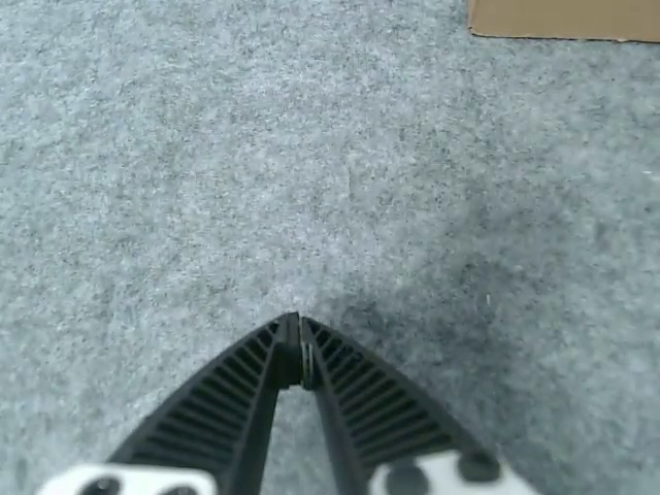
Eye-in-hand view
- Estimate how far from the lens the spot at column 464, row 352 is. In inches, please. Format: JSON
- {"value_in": 6.4}
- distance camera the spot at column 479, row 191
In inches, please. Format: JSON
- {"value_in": 7.3}
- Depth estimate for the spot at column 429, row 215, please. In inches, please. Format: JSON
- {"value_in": 7.2}
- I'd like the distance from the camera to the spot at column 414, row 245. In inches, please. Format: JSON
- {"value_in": 7.0}
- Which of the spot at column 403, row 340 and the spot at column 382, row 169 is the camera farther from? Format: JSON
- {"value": "spot at column 382, row 169"}
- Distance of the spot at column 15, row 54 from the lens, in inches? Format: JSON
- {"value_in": 9.1}
